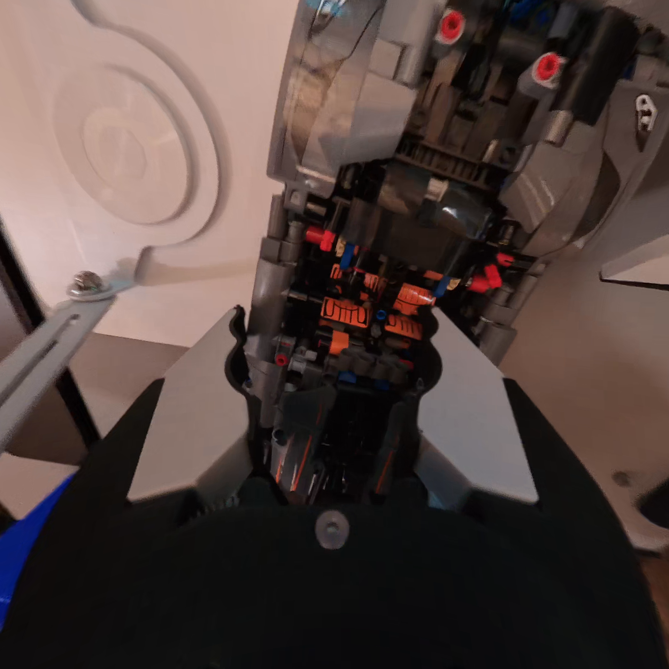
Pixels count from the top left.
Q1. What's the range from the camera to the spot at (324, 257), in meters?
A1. Somewhere near 0.128 meters.

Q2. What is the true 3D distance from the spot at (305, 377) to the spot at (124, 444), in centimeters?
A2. It's about 7.3 centimeters.

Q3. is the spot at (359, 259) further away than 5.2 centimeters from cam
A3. Yes.

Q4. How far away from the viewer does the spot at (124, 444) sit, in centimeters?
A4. The depth is 6.8 centimeters.

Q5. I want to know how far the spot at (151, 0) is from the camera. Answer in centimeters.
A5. Approximately 10.9 centimeters.

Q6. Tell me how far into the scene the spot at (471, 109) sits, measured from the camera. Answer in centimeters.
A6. I'd say 9.3 centimeters.

